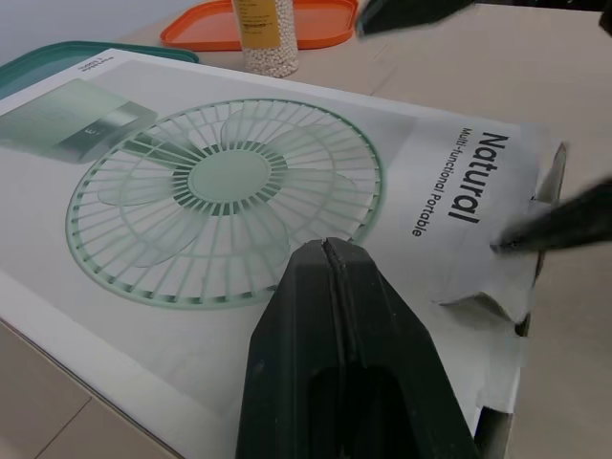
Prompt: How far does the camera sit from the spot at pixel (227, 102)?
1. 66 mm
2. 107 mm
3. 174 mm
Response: 3.

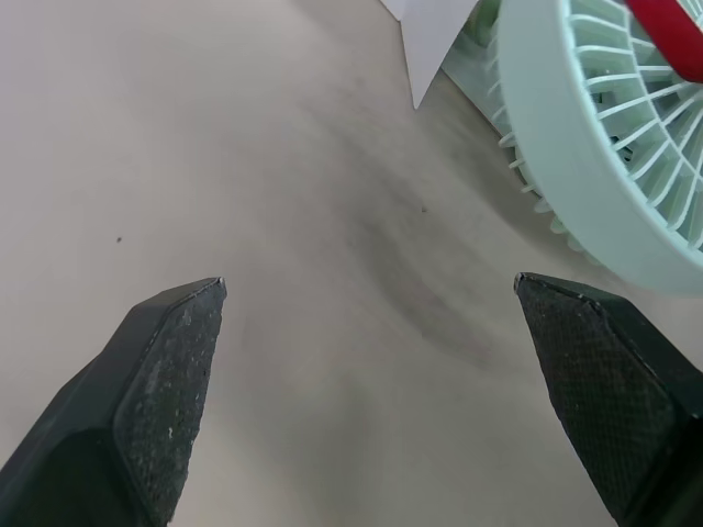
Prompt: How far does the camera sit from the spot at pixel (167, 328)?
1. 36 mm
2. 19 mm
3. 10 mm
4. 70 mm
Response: 4.

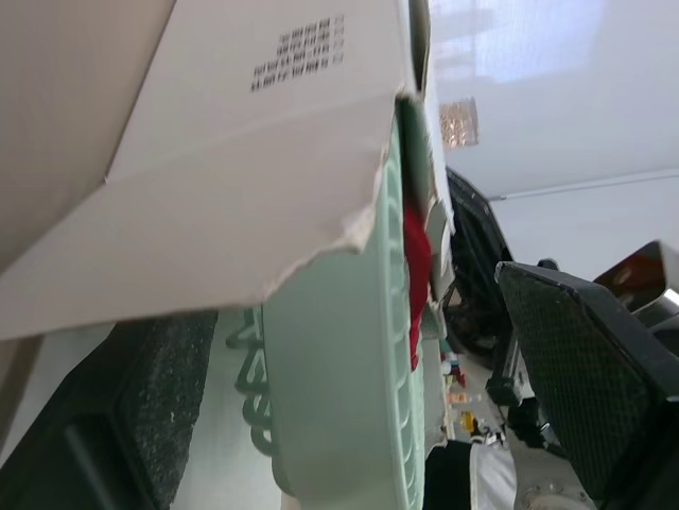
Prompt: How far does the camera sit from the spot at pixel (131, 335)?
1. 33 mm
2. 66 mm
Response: 2.

